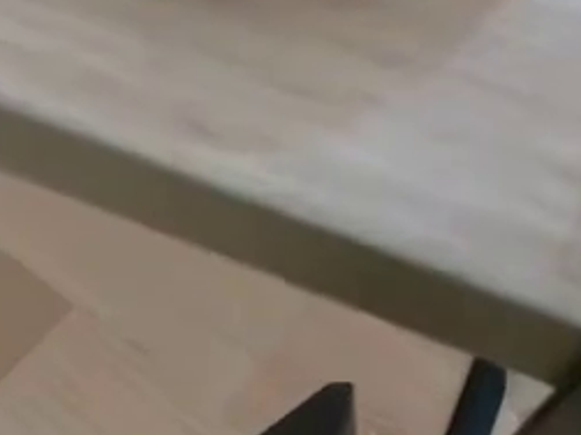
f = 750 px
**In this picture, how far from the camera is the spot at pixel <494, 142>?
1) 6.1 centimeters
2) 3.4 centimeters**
1) 6.1 centimeters

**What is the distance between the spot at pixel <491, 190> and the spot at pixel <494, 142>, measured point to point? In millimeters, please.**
4 millimeters

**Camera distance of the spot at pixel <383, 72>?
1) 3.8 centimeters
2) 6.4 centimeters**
2) 6.4 centimeters

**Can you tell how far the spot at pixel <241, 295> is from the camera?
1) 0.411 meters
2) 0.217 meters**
2) 0.217 meters

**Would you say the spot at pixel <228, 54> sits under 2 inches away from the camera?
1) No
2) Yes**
1) No

